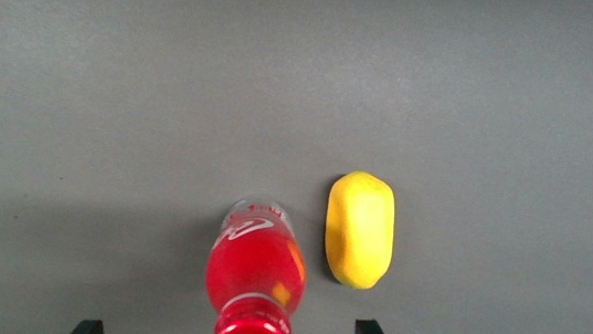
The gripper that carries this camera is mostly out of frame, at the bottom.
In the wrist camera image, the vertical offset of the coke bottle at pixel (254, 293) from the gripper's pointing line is one centimetre up.
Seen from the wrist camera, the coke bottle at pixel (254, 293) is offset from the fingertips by one centimetre to the right.
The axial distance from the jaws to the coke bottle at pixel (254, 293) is one centimetre.
